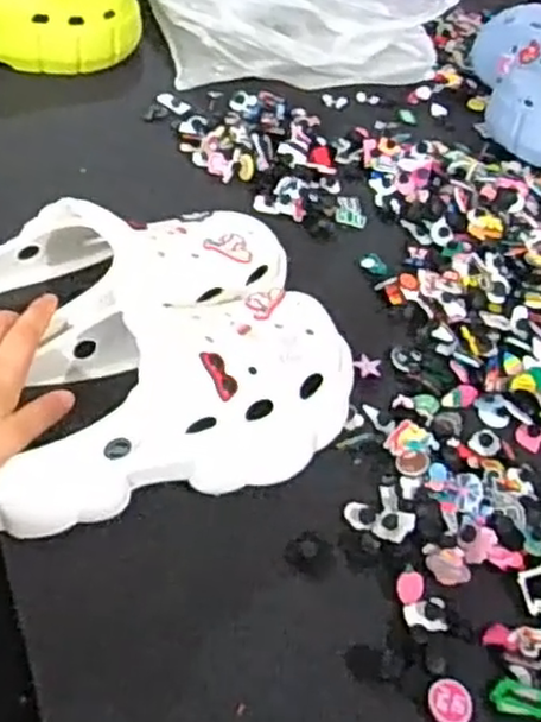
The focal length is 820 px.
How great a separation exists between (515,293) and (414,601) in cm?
31.3

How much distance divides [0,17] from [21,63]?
5.0cm

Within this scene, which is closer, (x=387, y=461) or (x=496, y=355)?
(x=387, y=461)

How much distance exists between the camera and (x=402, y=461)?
1.875 feet

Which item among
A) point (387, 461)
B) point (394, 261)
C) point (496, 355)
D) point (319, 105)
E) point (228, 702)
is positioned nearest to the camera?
point (228, 702)

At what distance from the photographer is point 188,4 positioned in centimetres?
96.3

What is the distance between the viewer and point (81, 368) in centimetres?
55.2

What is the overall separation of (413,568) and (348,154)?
483 millimetres

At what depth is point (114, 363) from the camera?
0.552 metres

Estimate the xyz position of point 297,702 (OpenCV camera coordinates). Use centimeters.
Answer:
(1.6, 18.7, 46.8)

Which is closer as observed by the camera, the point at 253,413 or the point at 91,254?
the point at 253,413

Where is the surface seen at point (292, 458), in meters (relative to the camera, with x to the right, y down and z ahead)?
(0.015, 0.064, 0.549)

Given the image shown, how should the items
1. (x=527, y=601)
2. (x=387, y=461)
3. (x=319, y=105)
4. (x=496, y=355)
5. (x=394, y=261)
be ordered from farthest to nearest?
(x=319, y=105) → (x=394, y=261) → (x=496, y=355) → (x=387, y=461) → (x=527, y=601)

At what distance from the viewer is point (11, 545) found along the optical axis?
1.704 feet

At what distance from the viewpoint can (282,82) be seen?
955 millimetres

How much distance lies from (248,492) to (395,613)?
12.1 centimetres

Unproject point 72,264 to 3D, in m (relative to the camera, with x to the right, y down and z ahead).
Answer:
(-0.146, -0.073, 0.624)

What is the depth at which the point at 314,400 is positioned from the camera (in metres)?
0.548

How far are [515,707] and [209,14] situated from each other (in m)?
0.749

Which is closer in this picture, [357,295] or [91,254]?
[91,254]

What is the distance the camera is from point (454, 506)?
0.560 metres

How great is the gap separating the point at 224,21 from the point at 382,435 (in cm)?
53.0

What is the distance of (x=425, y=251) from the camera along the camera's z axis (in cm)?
75.3
